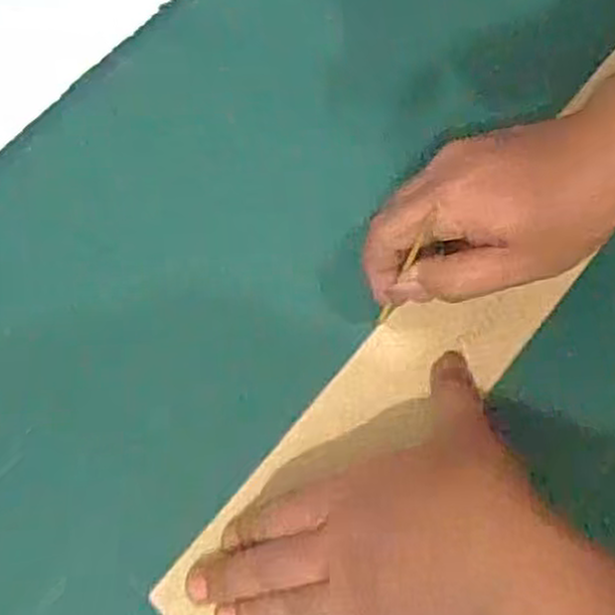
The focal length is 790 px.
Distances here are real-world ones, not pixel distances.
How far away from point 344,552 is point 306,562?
0.021m

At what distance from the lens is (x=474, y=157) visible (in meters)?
0.343

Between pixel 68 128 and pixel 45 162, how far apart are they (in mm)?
26

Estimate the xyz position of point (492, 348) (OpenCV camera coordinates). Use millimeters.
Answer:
(98, 19, 420)

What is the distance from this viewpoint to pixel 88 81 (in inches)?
19.19

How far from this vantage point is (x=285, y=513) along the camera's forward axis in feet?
1.243

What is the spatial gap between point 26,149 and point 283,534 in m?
0.274

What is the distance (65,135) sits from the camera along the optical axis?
48.8cm

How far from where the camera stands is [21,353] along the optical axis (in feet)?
1.513

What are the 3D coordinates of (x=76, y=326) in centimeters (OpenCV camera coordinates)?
(-13.3, 0.8, 47.4)

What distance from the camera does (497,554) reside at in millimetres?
308

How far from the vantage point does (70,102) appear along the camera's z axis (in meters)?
0.486

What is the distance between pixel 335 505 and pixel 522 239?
0.143 meters

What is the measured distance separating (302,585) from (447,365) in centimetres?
12.8

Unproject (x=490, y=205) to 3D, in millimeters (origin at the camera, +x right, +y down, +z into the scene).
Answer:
(80, -45, 337)

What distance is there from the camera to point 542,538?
305mm

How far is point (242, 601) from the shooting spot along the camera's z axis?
38.9cm

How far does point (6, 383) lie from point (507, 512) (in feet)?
0.919
